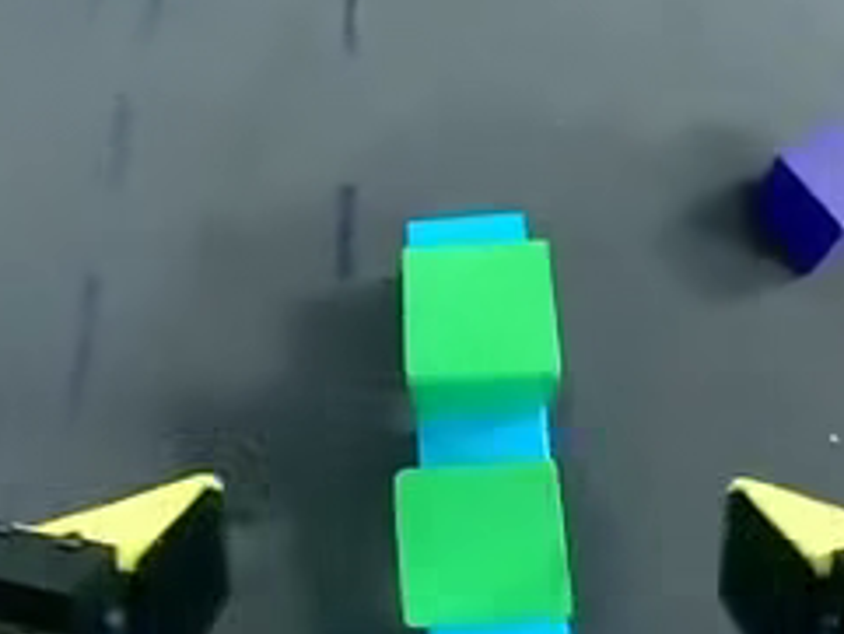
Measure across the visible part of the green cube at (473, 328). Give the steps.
True size: about 3.0 cm
Edges: (404, 332), (554, 325)
Apparent size = sqrt((554 - 404)^2 + (332 - 325)^2) = 150 px
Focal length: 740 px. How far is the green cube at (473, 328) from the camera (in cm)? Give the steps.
Depth = focal length * true size / apparent size = 740 * 3.0 / 150 = 14.8 cm
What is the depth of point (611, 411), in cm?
19.4
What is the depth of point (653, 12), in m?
0.273
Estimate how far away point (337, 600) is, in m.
0.168
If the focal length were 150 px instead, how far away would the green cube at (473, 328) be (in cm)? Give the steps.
Depth = focal length * true size / apparent size = 150 * 3.0 / 150 = 3.0 cm
